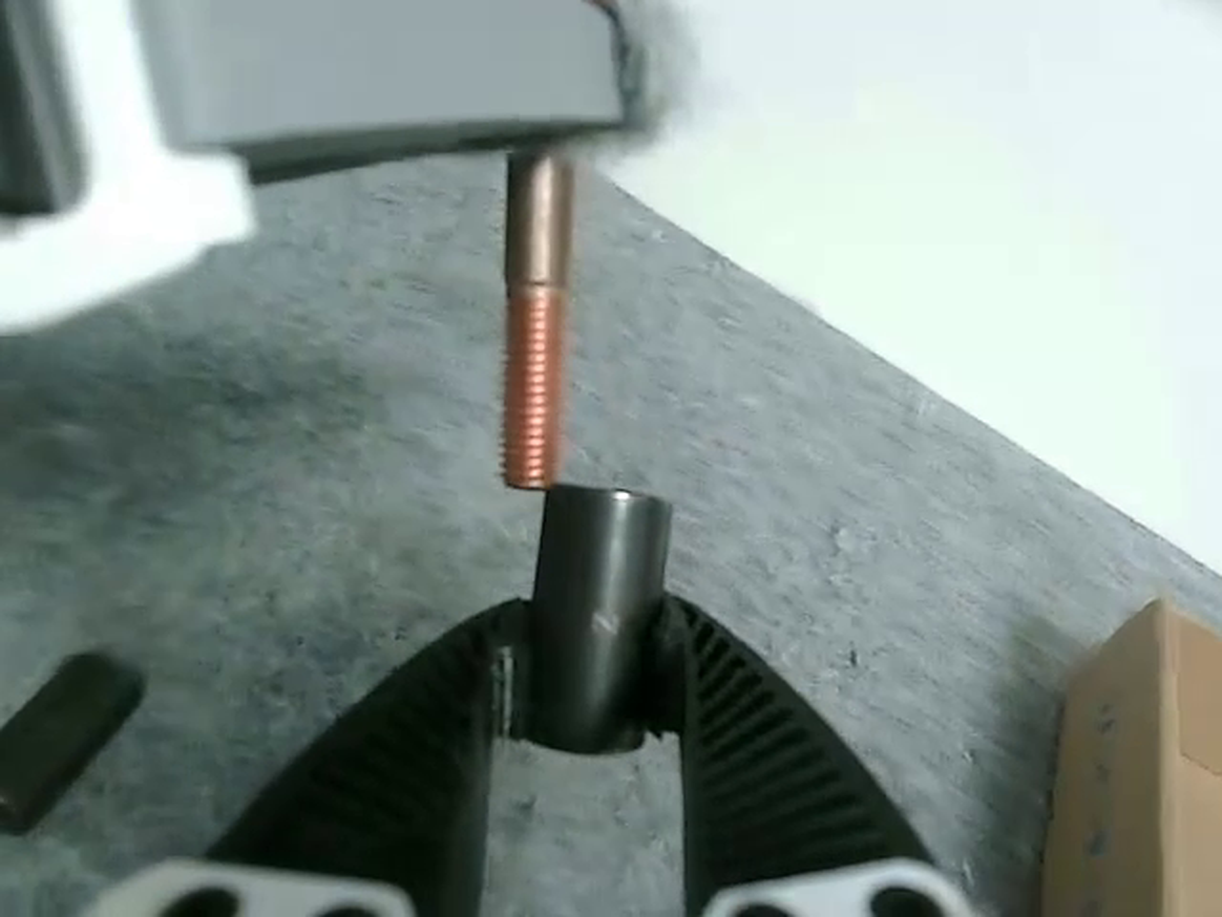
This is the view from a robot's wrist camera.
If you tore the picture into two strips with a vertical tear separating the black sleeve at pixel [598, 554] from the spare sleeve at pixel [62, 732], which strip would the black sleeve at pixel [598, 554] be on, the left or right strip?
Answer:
Right.
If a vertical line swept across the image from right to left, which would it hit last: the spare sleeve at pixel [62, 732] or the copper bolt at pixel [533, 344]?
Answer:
The spare sleeve.
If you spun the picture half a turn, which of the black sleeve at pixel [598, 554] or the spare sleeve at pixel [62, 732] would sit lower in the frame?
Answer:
The black sleeve.
